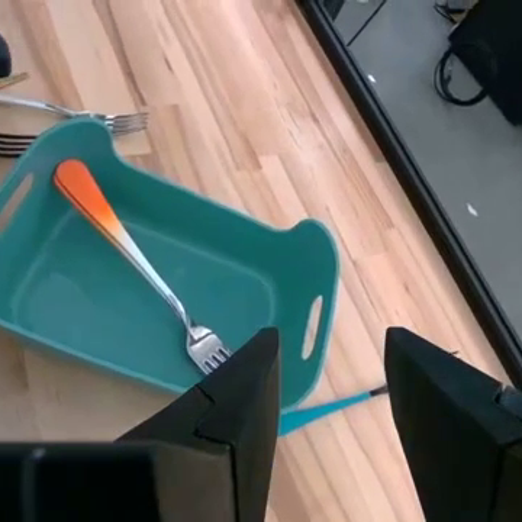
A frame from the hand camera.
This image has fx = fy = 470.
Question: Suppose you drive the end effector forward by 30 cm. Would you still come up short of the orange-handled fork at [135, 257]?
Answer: No

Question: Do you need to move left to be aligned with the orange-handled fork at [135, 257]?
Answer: Yes

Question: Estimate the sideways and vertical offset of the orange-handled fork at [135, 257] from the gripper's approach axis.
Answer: 11.9 cm to the left; 5.2 cm down

